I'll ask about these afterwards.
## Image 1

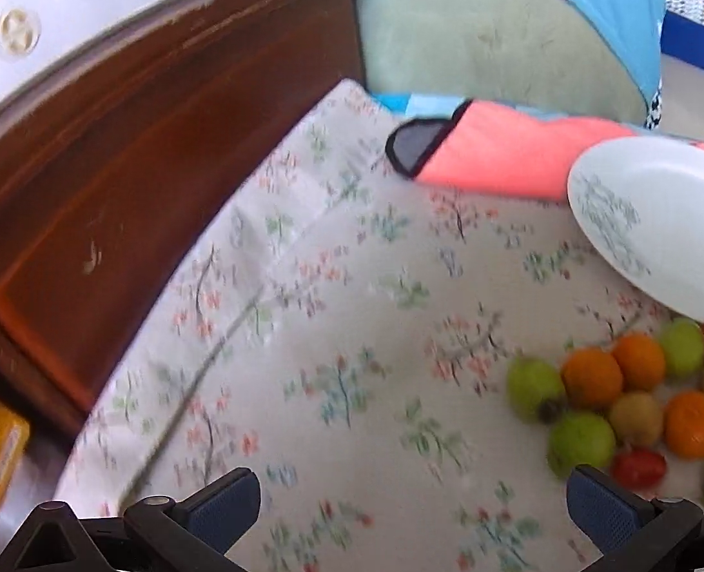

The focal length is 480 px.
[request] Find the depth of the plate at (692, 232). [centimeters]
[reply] Roughly 27.9 centimetres from the viewpoint.
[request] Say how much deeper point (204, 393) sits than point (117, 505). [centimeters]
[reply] 5.9 centimetres more distance.
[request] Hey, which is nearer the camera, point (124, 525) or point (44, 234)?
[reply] Point (124, 525) is closer.
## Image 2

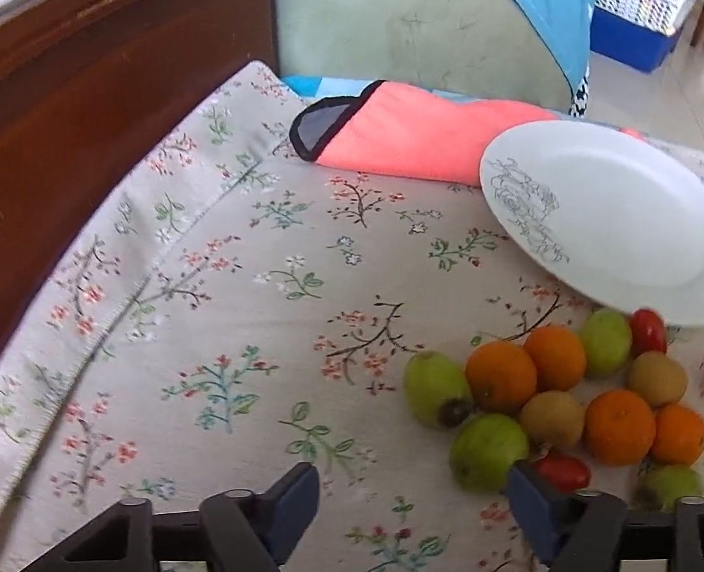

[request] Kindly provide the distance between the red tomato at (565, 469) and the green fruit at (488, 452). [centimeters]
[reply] I get 3.4 centimetres.
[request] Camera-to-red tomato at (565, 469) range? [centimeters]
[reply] About 16.7 centimetres.
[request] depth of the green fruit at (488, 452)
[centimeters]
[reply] Around 16.7 centimetres.
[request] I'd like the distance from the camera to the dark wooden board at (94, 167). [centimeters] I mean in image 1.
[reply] I'd estimate 23.7 centimetres.
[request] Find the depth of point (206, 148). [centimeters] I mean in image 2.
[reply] It's about 33.4 centimetres away.
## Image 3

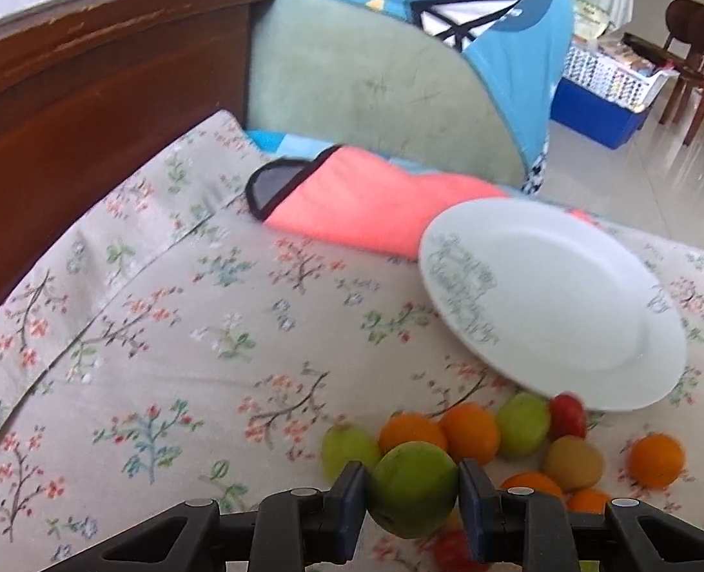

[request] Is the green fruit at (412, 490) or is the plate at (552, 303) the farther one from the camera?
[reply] The plate.
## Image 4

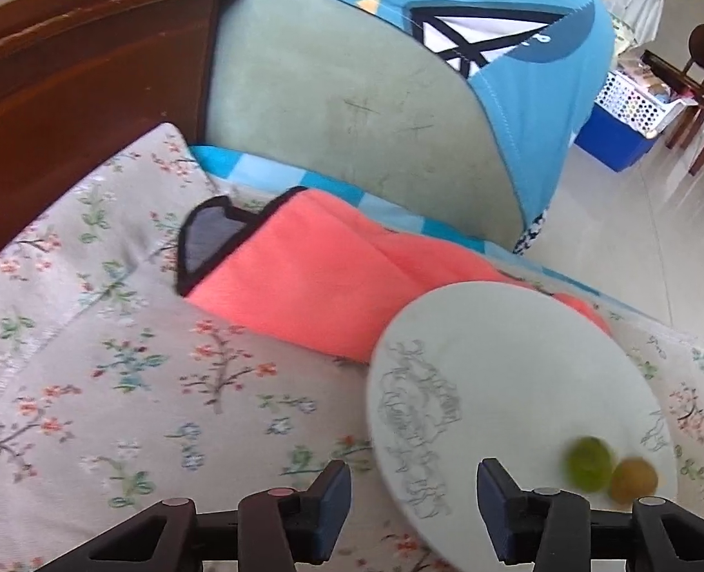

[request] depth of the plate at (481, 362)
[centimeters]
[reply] It's about 27.3 centimetres away.
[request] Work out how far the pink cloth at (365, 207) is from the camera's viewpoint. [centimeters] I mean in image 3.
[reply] Its depth is about 34.7 centimetres.
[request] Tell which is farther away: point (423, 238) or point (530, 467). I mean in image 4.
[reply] Point (423, 238), I'd say.
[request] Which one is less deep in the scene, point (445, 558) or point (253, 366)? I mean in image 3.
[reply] Point (445, 558) is nearer the lens.
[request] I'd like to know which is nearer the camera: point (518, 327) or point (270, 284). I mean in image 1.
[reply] Point (518, 327) is nearer the lens.
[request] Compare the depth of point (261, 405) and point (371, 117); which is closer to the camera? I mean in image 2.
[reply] Looks like point (261, 405).
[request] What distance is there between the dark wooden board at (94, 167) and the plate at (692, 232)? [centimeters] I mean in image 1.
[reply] Roughly 38.6 centimetres in a straight line.
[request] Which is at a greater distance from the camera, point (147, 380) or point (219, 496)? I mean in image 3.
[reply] Point (147, 380) is more distant.
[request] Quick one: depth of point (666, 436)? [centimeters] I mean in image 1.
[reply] 18.1 centimetres or so.
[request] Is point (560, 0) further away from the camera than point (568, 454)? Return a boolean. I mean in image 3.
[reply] True
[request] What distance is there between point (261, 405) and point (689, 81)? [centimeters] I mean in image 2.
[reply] roughly 204.3 centimetres
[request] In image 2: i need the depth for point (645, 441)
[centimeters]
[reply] Roughly 16.6 centimetres from the viewpoint.
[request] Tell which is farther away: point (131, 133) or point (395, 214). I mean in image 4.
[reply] Point (395, 214) is more distant.
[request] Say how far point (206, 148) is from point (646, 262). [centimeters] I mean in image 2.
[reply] 31.0 centimetres
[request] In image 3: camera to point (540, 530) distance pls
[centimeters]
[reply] Around 7.6 centimetres.
